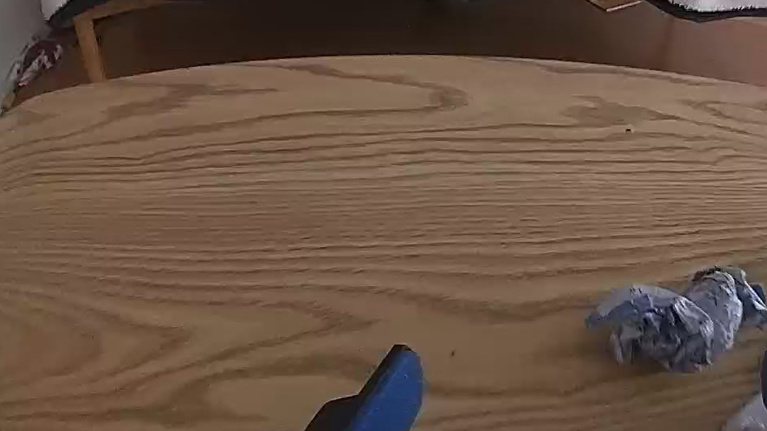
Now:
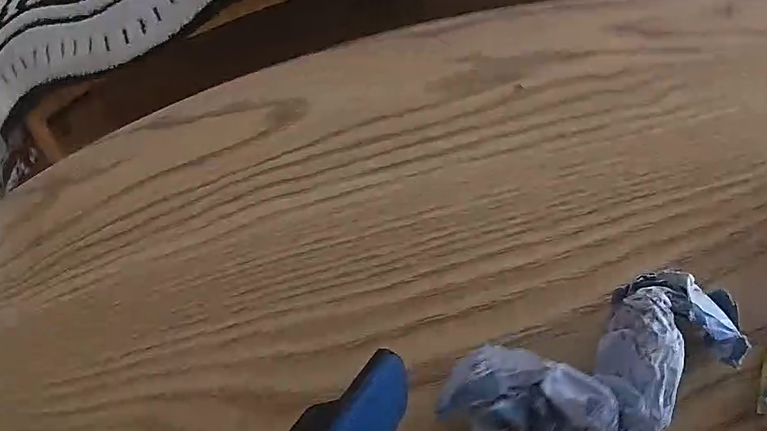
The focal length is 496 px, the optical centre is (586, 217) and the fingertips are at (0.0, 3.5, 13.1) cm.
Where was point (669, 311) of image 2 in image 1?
[733, 287]
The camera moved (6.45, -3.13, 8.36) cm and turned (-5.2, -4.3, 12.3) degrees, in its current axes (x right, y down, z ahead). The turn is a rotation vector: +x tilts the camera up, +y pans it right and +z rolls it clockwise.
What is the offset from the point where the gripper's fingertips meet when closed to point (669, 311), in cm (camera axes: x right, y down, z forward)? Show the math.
In image 1: (733, 287)
Lens distortion: small
With the camera's turn undone = (733, 287) rotated by (5.2, 4.3, -12.3) degrees = (780, 206)
Parallax in x = 780 - 669 = 111 px
Pixels from centre = 780 - 586 = 194 px
Depth = (focal length * move right - pixels from centre * move ahead) / parallax = (496 * 6.45 - 194 * 8.36) / 111 = (3199.2 - 1621.84) / 111 = 1577.36 / 111 = 14.2 cm
Right of the camera = (x - centre x) * depth / focal length = (669 - 586) * 14.2 / 496 = 2.4 cm
Down from the camera = (y - centre y) * depth / focal length = (311 - 217) * 14.2 / 496 = 2.7 cm
Offset = (right, down, depth) - fingertips = (2.4, 2.7, 14.2) - (0.0, 3.5, 13.1) = (2.4, -0.8, 1.1) cm
Is that point where the fingertips would close? maybe
